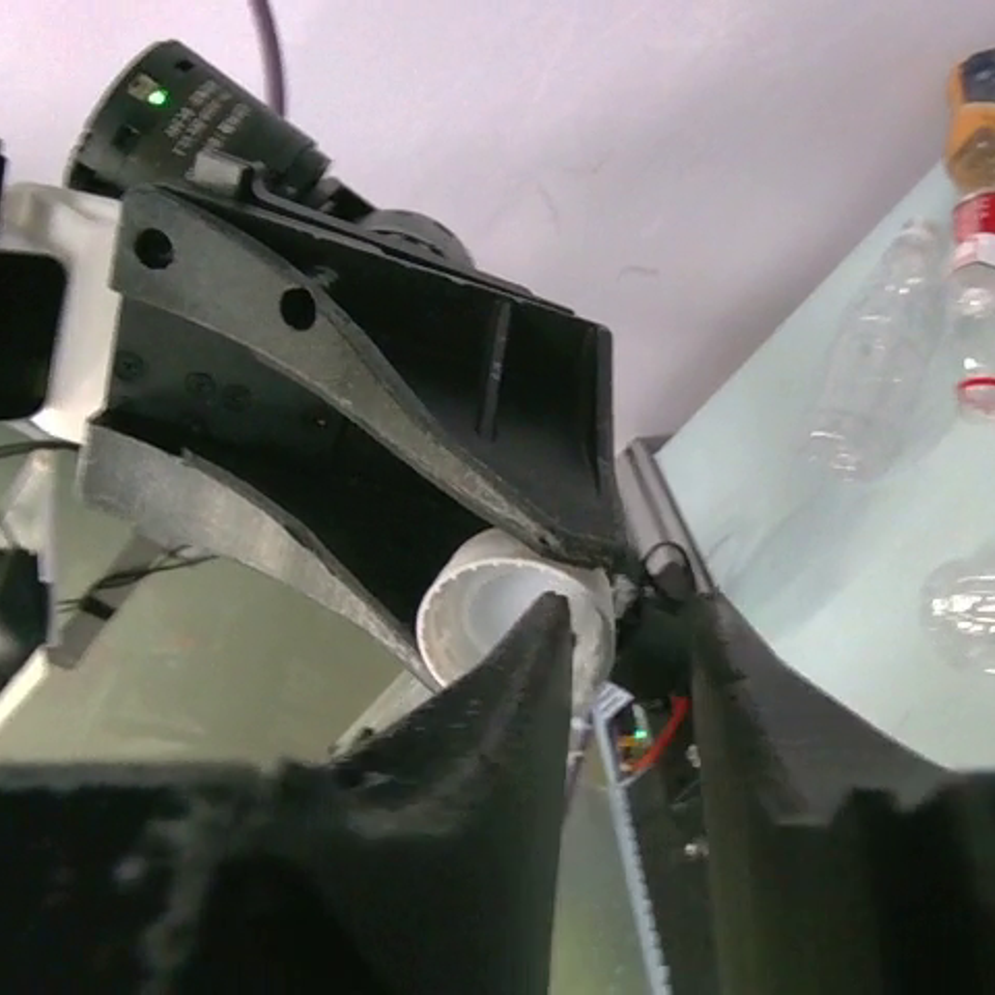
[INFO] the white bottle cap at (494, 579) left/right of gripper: left
